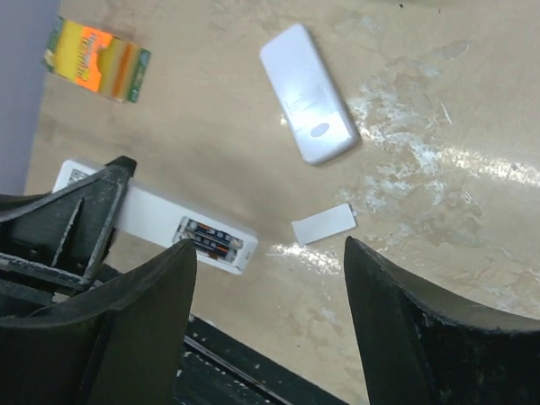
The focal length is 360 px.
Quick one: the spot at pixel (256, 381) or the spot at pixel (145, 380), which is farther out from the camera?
The farther one is the spot at pixel (256, 381).
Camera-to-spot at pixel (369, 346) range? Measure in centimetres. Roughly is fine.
Around 11 centimetres.
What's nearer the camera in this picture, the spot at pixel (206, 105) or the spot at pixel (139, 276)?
I'd say the spot at pixel (139, 276).
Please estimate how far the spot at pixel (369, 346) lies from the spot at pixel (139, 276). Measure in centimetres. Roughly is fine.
That's roughly 7 centimetres.
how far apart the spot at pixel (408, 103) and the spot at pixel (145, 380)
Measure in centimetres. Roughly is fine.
My estimate is 30 centimetres.
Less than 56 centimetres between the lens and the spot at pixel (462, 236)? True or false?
True.
